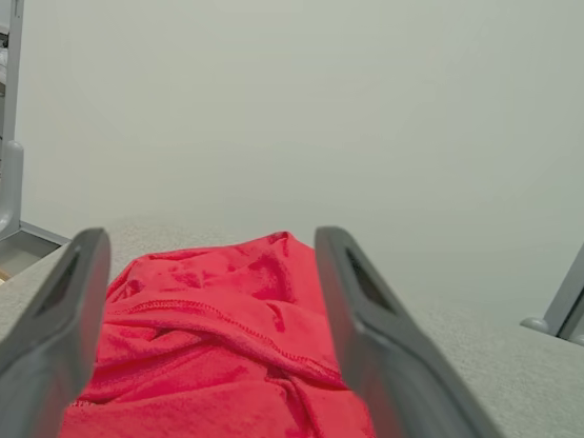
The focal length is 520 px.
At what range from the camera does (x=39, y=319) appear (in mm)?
77

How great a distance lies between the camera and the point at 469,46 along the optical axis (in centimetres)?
73.3

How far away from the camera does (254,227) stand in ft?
2.894

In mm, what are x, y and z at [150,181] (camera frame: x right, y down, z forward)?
(-252, -66, 896)

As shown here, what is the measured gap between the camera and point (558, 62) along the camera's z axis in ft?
2.363

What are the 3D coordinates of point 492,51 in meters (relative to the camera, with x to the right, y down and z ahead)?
(0.268, -0.227, 0.729)

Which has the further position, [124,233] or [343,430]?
[124,233]

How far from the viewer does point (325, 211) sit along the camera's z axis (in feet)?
2.787

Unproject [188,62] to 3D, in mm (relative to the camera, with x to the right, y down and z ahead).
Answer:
(-167, -252, 813)

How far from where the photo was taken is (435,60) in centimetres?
74.7

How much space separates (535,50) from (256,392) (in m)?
0.645

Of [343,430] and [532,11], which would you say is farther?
[532,11]

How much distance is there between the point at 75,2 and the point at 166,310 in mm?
737

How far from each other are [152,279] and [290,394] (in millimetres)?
105

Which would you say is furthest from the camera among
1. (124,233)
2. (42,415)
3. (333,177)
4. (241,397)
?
(333,177)

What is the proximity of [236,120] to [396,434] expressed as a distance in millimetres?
787

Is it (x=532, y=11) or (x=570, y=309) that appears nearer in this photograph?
(x=532, y=11)

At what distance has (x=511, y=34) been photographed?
71.9 centimetres

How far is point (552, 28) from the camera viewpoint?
70.8 cm

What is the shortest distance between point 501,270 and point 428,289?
0.109 metres

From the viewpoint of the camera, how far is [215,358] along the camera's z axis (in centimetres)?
27.3

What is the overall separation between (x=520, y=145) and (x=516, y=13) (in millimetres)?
178

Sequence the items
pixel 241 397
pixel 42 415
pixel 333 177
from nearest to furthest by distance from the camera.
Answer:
pixel 42 415 < pixel 241 397 < pixel 333 177
